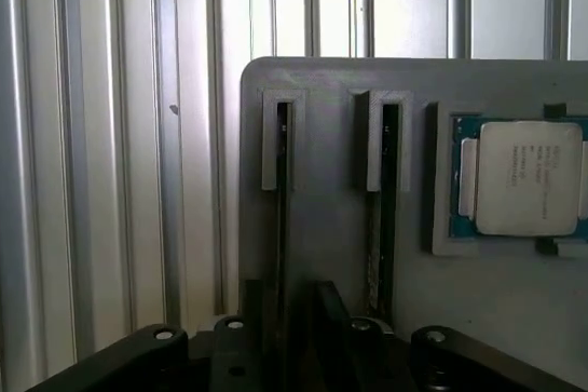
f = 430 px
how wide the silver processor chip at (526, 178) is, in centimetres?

Approximately 3.9 centimetres.

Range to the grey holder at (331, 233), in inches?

6.7 inches from the camera.

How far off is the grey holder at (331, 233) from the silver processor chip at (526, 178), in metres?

Around 0.074 metres.

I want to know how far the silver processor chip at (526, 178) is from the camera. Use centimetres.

Roughly 15.5 centimetres.

